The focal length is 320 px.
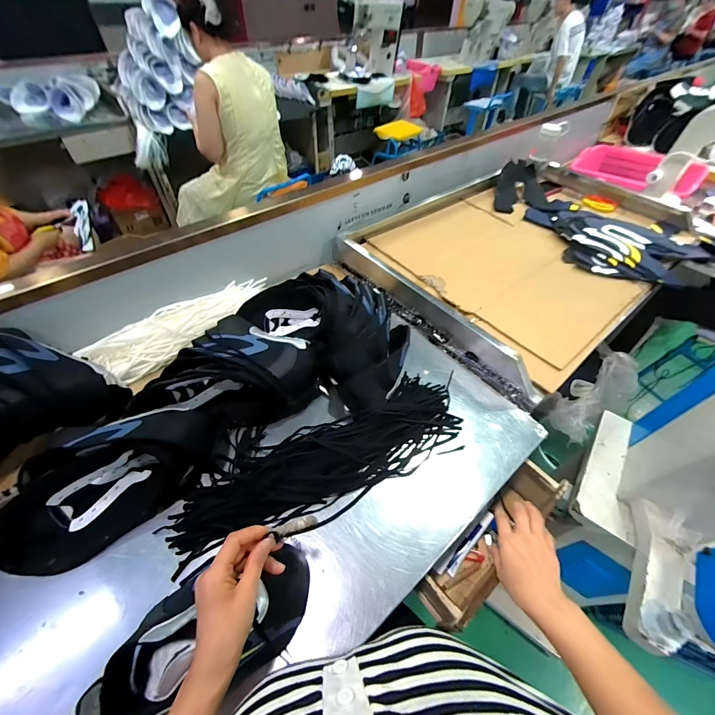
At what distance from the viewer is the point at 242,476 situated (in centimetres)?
52.6

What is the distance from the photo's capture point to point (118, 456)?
52.1cm

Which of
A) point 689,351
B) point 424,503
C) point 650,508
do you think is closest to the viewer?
point 424,503

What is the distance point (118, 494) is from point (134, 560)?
0.105 metres

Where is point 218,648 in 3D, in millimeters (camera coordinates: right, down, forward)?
(-134, 280, 312)

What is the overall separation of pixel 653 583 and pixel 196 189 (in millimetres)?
2253

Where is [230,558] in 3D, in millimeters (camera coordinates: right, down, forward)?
(-138, 218, 350)

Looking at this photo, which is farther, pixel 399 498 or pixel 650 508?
pixel 650 508

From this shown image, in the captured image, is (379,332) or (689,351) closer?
(379,332)

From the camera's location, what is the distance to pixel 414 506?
1.741 ft

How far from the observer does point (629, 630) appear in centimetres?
51.4

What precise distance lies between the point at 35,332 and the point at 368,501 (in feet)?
2.061

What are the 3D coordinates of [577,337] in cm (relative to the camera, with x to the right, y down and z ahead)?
(49.7, -4.4, 73.0)

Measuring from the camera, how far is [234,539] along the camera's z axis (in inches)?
14.18

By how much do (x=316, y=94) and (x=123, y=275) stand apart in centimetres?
233.0

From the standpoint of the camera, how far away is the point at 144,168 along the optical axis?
6.346ft

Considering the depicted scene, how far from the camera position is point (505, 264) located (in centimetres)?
93.4

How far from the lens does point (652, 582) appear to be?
1.726 feet

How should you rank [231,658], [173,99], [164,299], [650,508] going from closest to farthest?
[231,658] < [650,508] < [164,299] < [173,99]

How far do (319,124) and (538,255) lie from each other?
2078 millimetres

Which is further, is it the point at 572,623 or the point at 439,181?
the point at 439,181

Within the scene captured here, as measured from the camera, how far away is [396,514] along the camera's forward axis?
0.522m

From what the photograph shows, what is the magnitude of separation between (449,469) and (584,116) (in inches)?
79.38
